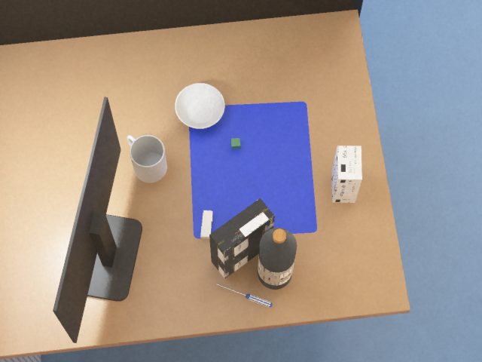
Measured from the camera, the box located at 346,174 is 2.68 m away.
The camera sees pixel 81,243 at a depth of 2.45 m.
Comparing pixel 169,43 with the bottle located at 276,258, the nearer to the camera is the bottle located at 276,258.
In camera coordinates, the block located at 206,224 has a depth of 2.79 m.
